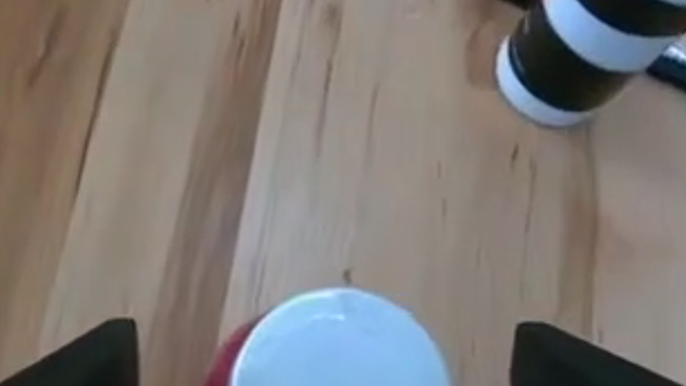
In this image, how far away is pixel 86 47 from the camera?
0.202m

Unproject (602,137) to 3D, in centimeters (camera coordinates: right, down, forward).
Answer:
(7.5, -1.6, 22.3)

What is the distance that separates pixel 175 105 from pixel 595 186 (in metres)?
0.122

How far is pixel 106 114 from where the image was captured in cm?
19.6

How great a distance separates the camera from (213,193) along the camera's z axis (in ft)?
0.635

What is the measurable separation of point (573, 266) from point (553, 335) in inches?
4.35

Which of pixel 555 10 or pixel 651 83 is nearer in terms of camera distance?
pixel 555 10

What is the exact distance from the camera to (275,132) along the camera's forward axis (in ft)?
0.668

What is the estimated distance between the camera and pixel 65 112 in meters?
0.194

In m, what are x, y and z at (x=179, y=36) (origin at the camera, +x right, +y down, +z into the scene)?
(-0.048, -0.045, 0.209)

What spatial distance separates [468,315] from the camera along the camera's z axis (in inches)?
7.69

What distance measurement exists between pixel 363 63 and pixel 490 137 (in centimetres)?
4.3

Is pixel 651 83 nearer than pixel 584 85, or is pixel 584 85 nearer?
pixel 584 85

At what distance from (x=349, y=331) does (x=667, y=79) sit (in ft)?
0.597

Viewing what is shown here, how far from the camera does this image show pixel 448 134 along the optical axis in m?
0.214

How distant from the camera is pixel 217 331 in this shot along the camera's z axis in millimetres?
180

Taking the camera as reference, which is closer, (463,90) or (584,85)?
(584,85)

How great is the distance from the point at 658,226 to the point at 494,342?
0.201ft

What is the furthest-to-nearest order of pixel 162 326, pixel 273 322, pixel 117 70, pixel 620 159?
1. pixel 620 159
2. pixel 117 70
3. pixel 162 326
4. pixel 273 322

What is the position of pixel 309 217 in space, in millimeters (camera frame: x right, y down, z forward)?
(-10, 7, 197)

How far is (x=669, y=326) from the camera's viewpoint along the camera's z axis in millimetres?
205

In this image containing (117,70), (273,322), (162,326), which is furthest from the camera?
(117,70)

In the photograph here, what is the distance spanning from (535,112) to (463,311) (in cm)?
6.2
